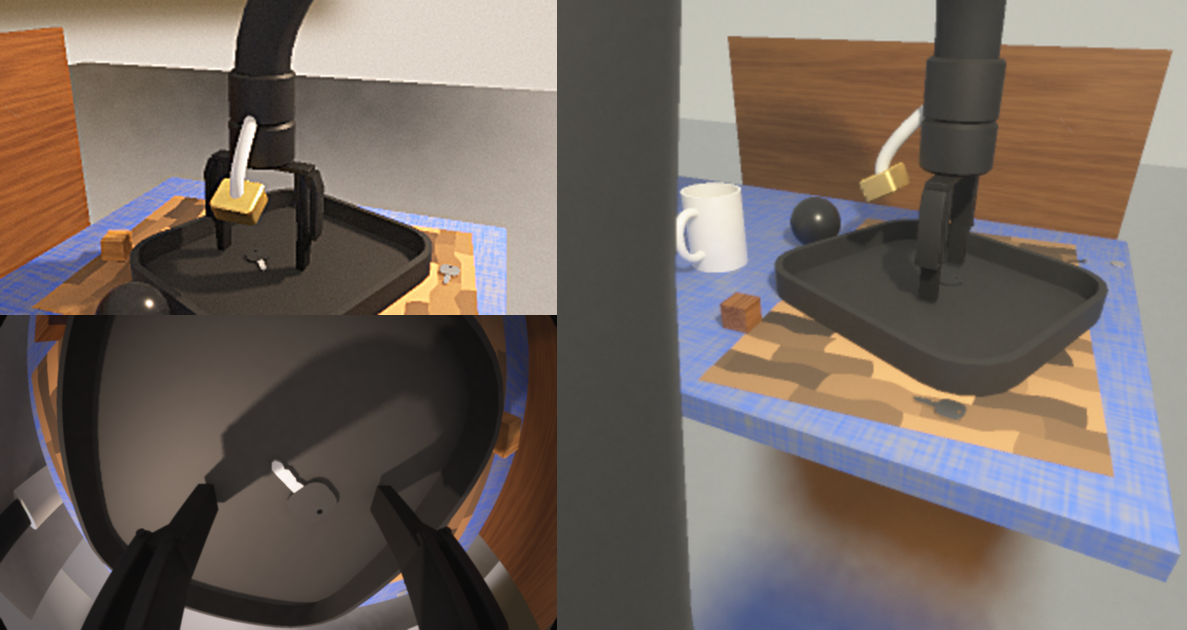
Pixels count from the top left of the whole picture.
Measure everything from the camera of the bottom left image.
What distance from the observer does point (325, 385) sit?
8.6 cm

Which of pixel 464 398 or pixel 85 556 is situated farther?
pixel 85 556

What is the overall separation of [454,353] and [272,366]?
117mm

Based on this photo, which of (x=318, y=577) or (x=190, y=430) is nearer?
(x=190, y=430)

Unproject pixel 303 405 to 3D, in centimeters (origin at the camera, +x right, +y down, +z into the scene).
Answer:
(1.2, -3.3, 9.1)

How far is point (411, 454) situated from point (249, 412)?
3.94 inches

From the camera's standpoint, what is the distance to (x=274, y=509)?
0.396ft

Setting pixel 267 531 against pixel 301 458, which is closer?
pixel 301 458

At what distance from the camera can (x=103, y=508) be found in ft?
0.41

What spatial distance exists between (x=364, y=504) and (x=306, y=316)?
116 millimetres

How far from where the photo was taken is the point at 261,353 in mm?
79

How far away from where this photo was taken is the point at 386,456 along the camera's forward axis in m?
0.10

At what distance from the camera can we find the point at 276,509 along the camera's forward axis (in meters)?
0.12

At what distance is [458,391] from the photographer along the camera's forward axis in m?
0.08

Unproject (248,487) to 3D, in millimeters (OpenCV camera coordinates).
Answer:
(-17, 9, 113)

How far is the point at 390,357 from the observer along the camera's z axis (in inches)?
3.04

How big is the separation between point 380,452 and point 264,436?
0.07 m
